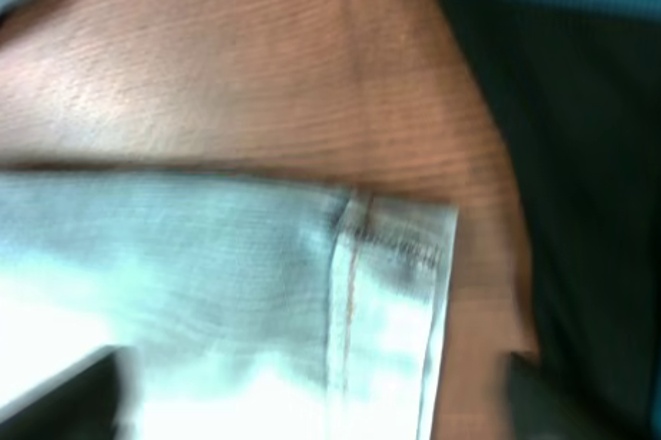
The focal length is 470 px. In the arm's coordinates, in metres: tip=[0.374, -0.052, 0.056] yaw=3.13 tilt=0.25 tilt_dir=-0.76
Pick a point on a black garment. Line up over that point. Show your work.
Black garment: pixel (595, 80)
Where the gripper would land: (359, 257)
Error right in the picture ≈ 0.061 m
Error up in the picture ≈ 0.058 m
Picture right, in the arm's axes = (cos(yaw), sin(yaw)) = (cos(3.13), sin(3.13)) = (-1.000, 0.012)
Picture up, in the arm's axes = (-sin(yaw), cos(yaw)) = (-0.012, -1.000)
Move = error right · picture right + error up · picture up = 0.061 · (-1.000, 0.012) + 0.058 · (-0.012, -1.000) = (-0.062, -0.057) m
Target = tip + move = (0.374, -0.052) + (-0.062, -0.057) = (0.312, -0.109) m
Length of the move = √((-0.062)² + (-0.057)²) = 0.084 m
Lined up already (within 0.02 m)? 0.084 ≥ 0.02, so no
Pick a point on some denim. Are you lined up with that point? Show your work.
Denim: pixel (265, 283)
Where the gripper would land: (359, 257)
Error right in the picture ≈ -0.034 m
Error up in the picture ≈ -0.014 m
Picture right, in the arm's axes = (cos(yaw), sin(yaw)) = (cos(3.13), sin(3.13)) = (-1.000, 0.012)
Picture up, in the arm's axes = (-sin(yaw), cos(yaw)) = (-0.012, -1.000)
Move = error right · picture right + error up · picture up = -0.034 · (-1.000, 0.012) + (-0.014) · (-0.012, -1.000) = (0.034, 0.014) m
Target = tip + move = (0.374, -0.052) + (0.034, 0.014) = (0.408, -0.038) m
Length of the move = √(0.034² + 0.014²) = 0.037 m
Lined up (within 0.02 m)? 0.037 ≥ 0.02, so no
